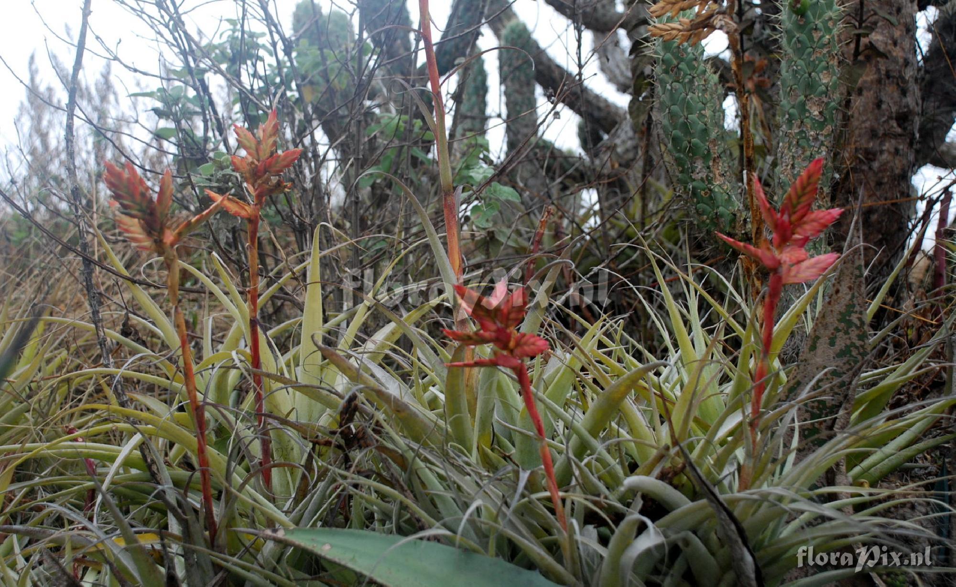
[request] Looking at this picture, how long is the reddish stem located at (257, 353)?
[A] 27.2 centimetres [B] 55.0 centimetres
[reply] A
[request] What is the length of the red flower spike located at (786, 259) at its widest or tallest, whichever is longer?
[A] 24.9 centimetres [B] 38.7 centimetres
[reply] A
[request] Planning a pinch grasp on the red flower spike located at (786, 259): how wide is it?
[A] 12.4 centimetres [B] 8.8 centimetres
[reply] B
